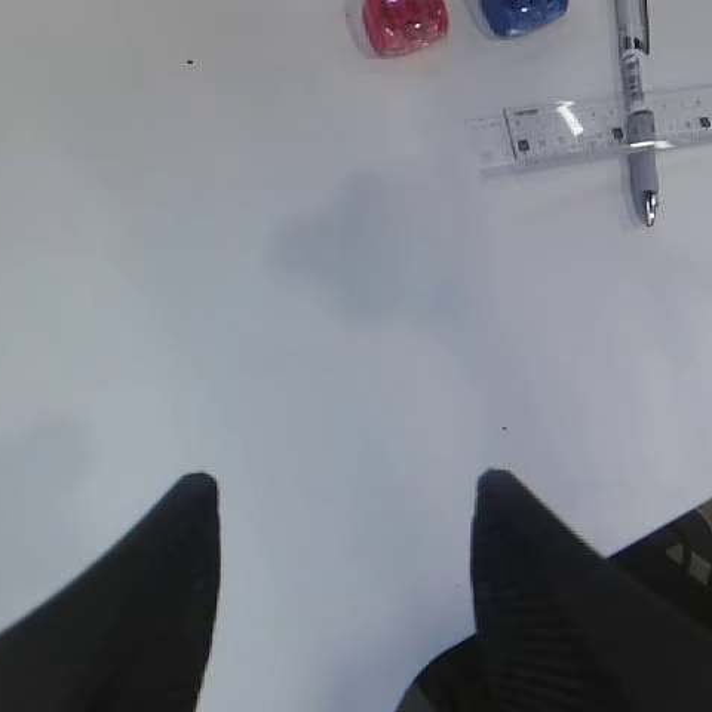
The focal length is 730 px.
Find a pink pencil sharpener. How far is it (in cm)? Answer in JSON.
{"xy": [402, 22], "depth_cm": 34.7}
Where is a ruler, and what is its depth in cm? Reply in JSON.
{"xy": [638, 120], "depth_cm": 35.4}
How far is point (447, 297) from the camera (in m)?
0.338
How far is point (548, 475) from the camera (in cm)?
32.7
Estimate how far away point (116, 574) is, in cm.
8.6
